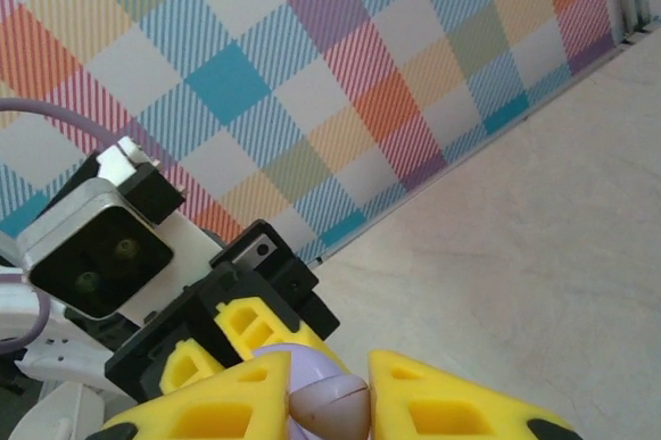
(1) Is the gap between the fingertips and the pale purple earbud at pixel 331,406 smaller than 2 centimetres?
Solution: Yes
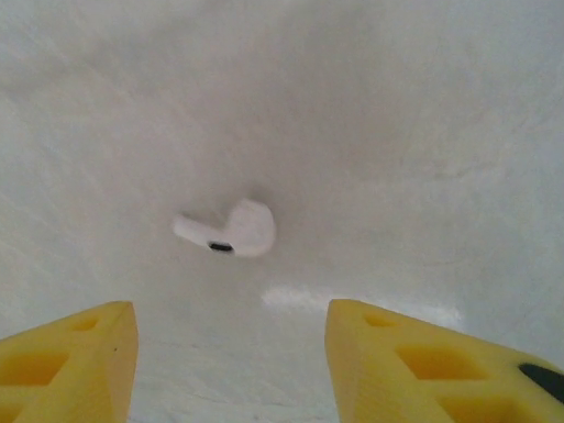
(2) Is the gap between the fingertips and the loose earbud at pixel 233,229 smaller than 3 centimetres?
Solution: No
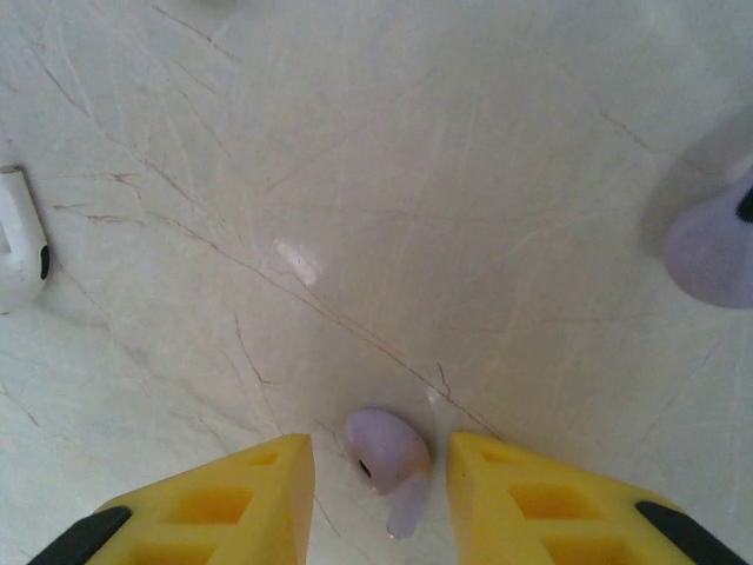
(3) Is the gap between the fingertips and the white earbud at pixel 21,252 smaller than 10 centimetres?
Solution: Yes
